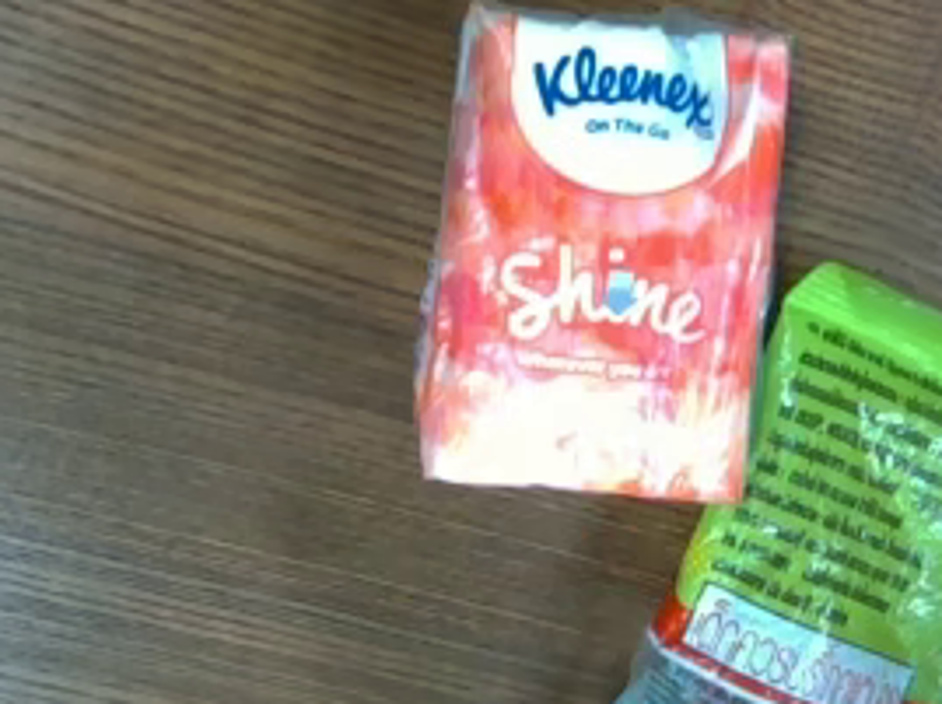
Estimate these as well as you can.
(1) Quick one: is the packet at (618, 127) under 100 mm wide?
Solution: yes
(2) Measure the packet at (618, 127) for me, longest side. Measure in mm. Number only.
Solution: 73
(3) What's the range from the camera to the packet at (618, 127) (mm)? Number only.
Solution: 170
